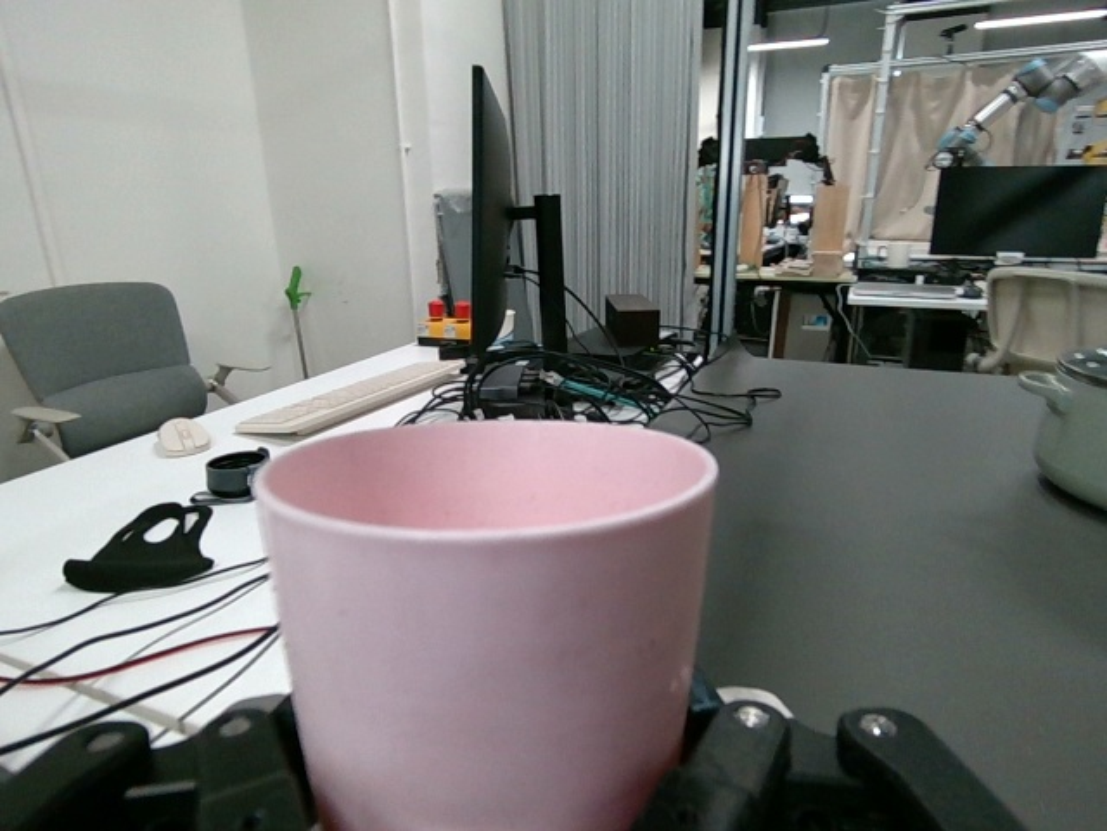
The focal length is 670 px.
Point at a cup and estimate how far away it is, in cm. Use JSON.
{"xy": [493, 624], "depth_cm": 7.5}
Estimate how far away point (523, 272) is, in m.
1.10
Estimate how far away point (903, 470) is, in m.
0.81
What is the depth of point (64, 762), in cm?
9.8
